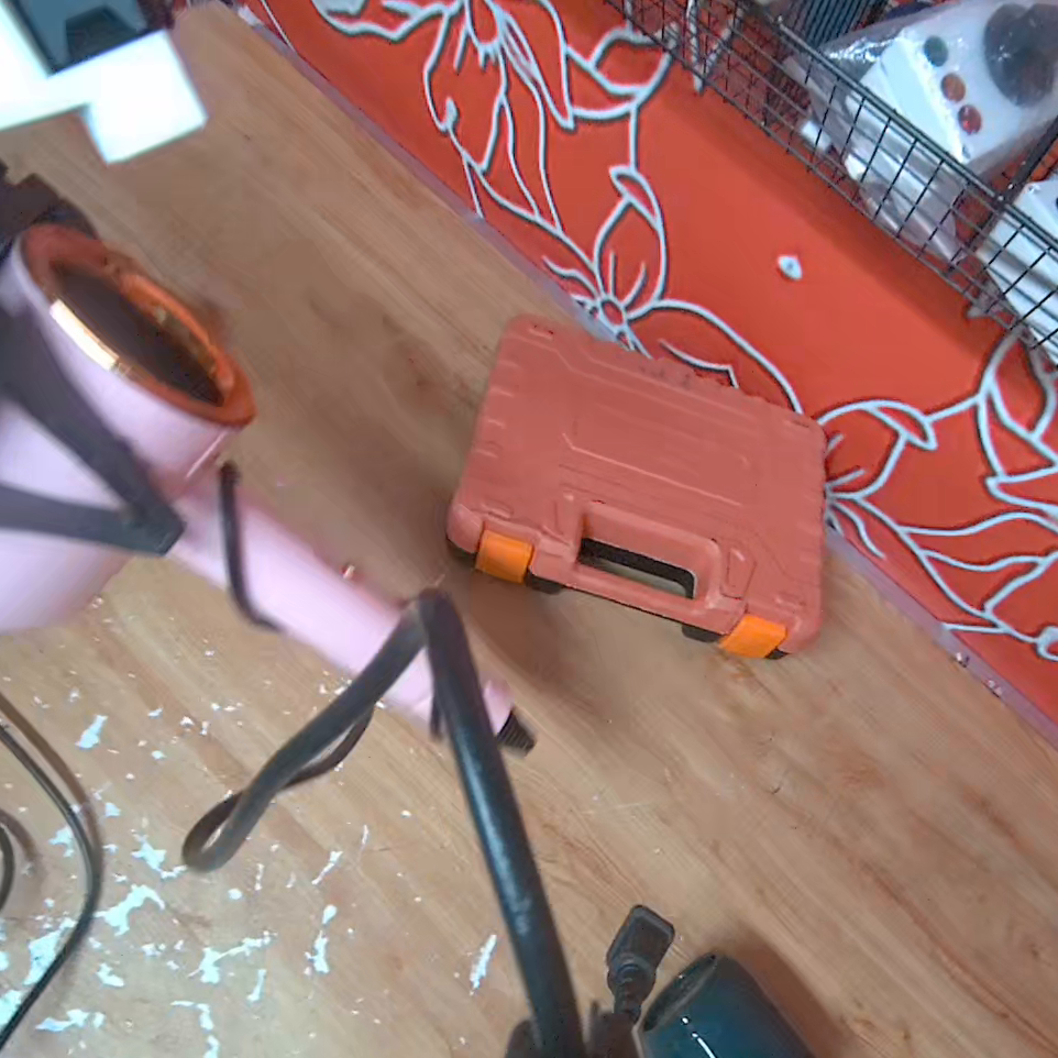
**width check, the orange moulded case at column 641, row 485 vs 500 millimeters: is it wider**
nope

